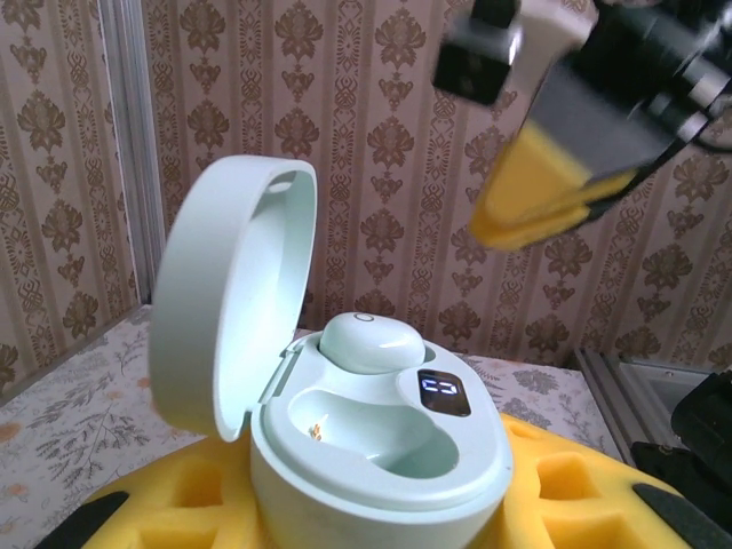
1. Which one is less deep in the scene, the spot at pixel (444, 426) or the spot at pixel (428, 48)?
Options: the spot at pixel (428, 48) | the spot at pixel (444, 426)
the spot at pixel (444, 426)
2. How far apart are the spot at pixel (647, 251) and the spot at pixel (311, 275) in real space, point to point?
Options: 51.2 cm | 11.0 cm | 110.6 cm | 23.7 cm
51.2 cm
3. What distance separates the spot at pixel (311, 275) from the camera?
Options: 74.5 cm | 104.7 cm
74.5 cm
